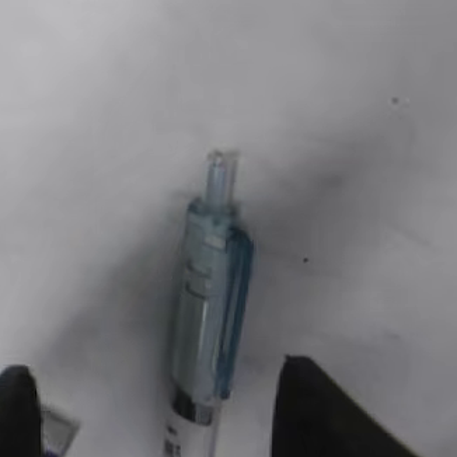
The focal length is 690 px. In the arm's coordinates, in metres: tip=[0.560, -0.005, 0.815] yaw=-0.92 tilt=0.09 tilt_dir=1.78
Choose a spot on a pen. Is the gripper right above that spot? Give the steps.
Pen: pixel (198, 327)
Where the gripper would land: (169, 327)
Offset right in the image ≈ 0.007 m
Offset up in the image ≈ 0.001 m
Image right, in the arm's axes = (cos(yaw), sin(yaw)) = (cos(-0.92), sin(-0.92)) = (0.606, -0.796)
Image up, in the arm's axes = (-sin(yaw), cos(yaw)) = (0.796, 0.606)
Move = offset right × image right + offset up × image up = 0.007 × (0.606, -0.796) + 0.001 × (0.796, 0.606) = (0.005, -0.005) m
Target = tip + move = (0.560, -0.005) + (0.005, -0.005) = (0.565, -0.010) m
Distance to move = √(0.005² + (-0.005)²) = 0.007 m
Lined up (within 0.02 m)? 0.007 < 0.02, so yes
